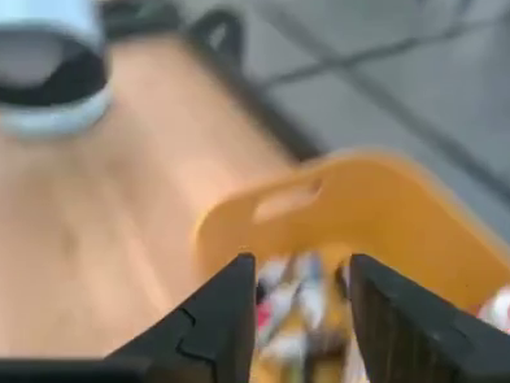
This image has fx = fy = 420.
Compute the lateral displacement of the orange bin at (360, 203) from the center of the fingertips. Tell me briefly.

Probably 0.057 metres right.

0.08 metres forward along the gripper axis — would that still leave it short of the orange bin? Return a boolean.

True

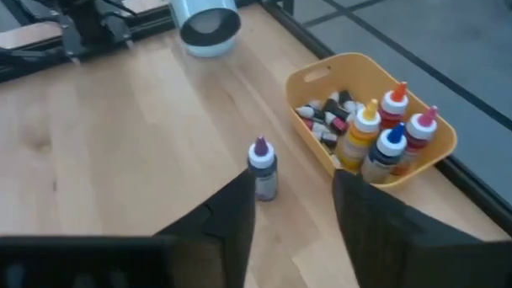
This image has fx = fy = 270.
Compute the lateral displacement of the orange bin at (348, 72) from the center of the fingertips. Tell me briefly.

Probably 0.116 metres right.

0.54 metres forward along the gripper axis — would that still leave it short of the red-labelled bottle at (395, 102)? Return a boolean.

False

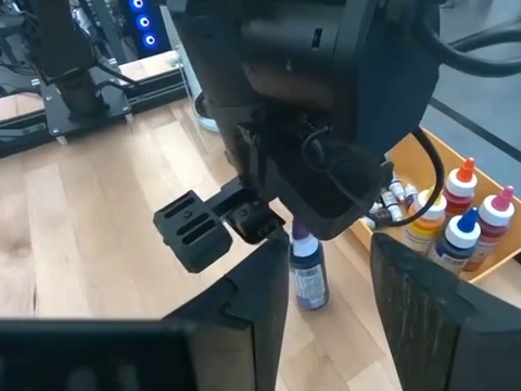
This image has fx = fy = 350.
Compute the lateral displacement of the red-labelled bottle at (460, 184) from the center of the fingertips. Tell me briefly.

Probably 0.149 metres right.

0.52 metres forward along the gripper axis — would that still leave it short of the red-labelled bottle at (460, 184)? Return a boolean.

False

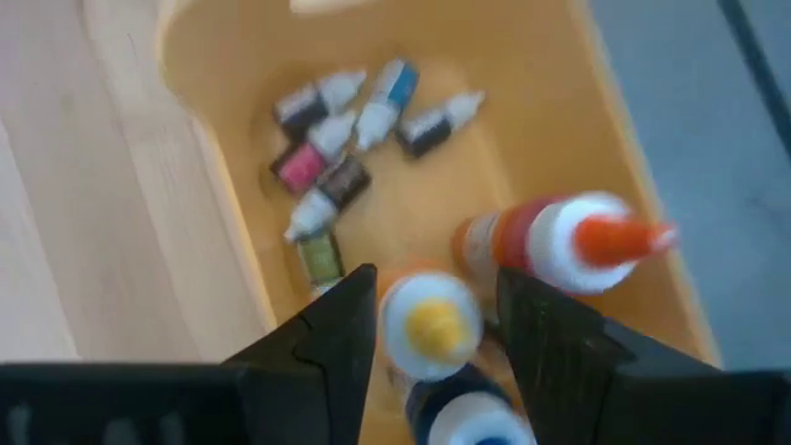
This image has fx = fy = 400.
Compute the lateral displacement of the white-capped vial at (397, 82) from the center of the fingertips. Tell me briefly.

Probably 0.010 metres left.

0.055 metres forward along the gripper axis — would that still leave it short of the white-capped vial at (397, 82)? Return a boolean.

True

